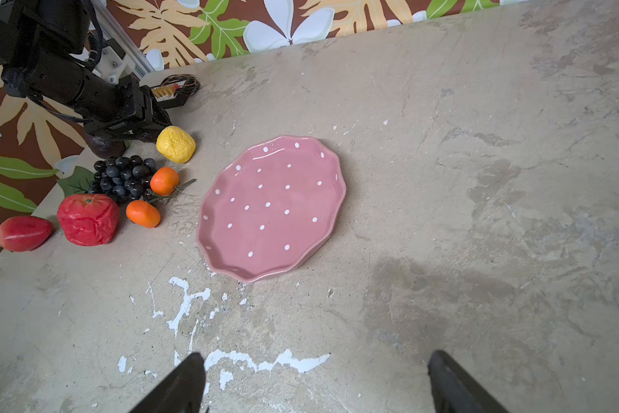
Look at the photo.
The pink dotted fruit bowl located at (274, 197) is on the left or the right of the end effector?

left

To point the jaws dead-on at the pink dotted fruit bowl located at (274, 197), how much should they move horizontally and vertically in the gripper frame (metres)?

0.047 metres to the left and 0.041 metres down

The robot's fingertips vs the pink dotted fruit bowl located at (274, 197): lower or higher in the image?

lower

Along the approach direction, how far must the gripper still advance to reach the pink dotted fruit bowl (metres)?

about 0.249 metres

